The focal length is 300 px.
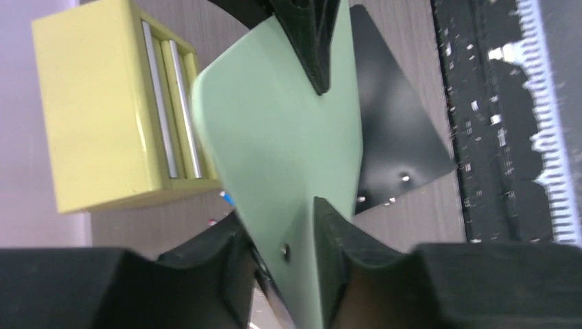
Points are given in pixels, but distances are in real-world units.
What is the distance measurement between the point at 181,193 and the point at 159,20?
0.370 m

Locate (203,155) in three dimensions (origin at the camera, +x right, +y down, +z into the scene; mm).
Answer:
(-153, -16, 518)

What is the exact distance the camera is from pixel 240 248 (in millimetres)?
98

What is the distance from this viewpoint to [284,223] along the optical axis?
0.444 feet

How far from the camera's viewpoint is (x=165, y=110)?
43.4 cm

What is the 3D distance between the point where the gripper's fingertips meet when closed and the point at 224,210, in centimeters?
41.0

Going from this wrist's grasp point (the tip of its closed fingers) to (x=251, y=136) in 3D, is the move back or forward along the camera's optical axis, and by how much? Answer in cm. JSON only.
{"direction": "back", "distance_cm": 3.8}

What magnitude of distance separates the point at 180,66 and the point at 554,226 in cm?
60.9

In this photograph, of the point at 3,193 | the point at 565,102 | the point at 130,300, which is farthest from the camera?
the point at 3,193

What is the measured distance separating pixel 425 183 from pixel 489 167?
0.089 m

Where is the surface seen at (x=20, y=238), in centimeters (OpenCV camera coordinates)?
(-47.8, 12.9, 52.0)

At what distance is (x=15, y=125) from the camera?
1.745 ft

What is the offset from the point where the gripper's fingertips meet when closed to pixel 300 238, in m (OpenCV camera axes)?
(0.008, 0.019, 0.003)

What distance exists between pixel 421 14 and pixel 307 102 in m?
0.397

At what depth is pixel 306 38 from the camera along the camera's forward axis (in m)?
0.151

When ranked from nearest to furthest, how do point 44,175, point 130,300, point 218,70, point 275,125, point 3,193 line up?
point 130,300 < point 218,70 < point 275,125 < point 3,193 < point 44,175

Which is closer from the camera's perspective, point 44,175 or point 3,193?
point 3,193

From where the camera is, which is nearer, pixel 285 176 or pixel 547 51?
pixel 285 176

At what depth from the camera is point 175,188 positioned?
40.8 centimetres

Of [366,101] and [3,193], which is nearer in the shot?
[366,101]

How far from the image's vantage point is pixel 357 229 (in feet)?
0.323

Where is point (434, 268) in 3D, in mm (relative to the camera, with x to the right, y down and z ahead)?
(17, 12, 36)

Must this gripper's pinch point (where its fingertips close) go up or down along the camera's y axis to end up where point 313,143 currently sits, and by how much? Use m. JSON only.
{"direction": "up", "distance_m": 0.032}

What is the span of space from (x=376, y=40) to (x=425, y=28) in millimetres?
74

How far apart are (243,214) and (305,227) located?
0.064m

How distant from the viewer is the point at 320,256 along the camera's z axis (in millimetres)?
125

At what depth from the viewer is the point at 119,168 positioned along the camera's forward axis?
0.373m
